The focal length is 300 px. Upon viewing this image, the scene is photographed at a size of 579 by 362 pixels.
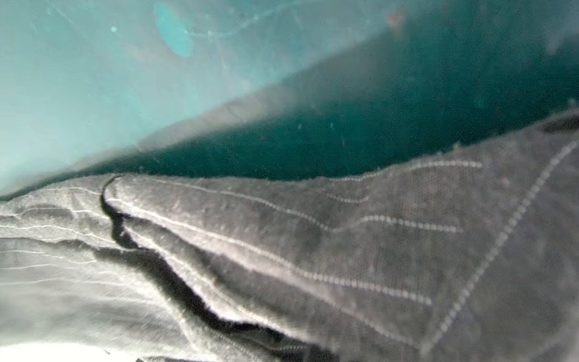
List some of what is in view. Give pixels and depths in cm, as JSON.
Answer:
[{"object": "charcoal grey pinstriped button-up shirt", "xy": [359, 255], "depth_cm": 7.7}, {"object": "dark green table mat", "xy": [359, 119], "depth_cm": 8.0}]

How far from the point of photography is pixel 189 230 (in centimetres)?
12.2

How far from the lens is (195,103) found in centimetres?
10.9

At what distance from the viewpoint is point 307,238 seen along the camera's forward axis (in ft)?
0.293

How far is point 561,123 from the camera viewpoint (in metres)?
0.052

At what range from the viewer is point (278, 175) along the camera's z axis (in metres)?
0.112

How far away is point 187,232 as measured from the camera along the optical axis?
12.3cm

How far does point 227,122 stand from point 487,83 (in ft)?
0.266

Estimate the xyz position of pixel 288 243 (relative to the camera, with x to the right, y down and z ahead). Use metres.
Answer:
(0.000, 0.017, 0.092)

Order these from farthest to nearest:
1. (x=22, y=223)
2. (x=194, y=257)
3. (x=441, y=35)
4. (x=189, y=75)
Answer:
(x=22, y=223) → (x=194, y=257) → (x=189, y=75) → (x=441, y=35)

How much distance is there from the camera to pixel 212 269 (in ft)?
0.389

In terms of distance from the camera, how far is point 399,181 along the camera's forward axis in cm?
7.7

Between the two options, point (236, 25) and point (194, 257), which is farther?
point (194, 257)

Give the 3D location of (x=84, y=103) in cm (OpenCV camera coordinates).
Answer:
(-8.9, -3.3, 14.3)

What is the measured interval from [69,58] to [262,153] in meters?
0.086

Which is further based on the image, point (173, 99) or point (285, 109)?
point (173, 99)

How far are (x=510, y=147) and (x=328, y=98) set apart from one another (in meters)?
0.046

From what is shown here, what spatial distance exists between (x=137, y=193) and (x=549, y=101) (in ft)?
0.492
